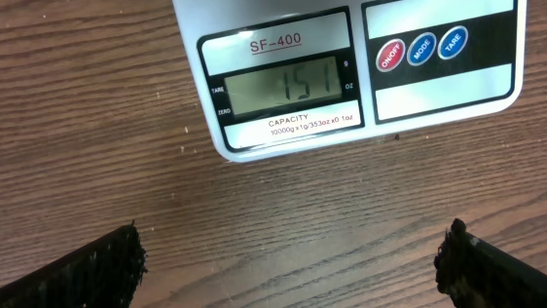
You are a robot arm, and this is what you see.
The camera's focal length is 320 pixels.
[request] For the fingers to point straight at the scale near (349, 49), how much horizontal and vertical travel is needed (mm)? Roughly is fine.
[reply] 24 mm right, 43 mm up
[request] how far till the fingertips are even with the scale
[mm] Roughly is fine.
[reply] 74 mm
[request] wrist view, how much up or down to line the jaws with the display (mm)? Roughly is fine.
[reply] 28 mm up
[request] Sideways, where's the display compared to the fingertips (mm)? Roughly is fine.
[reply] 2 mm right
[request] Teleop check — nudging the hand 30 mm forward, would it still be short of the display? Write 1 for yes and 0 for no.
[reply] 1
